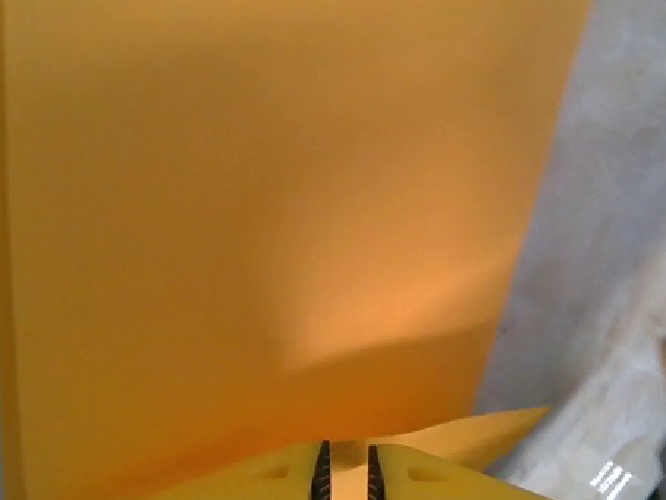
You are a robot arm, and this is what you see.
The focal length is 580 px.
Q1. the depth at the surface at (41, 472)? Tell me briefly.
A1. 3 in from the camera.

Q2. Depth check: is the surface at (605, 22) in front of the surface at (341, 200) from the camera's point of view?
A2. no

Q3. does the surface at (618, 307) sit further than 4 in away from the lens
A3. yes

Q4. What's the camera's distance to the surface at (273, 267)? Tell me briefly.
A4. Roughly 3 in.

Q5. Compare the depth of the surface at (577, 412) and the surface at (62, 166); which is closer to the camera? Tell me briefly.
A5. The closer one is the surface at (62, 166).

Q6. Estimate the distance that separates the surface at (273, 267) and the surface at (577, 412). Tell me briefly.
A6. Roughly 6 in in a straight line.

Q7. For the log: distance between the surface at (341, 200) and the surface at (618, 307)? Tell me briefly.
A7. About 5 in apart.

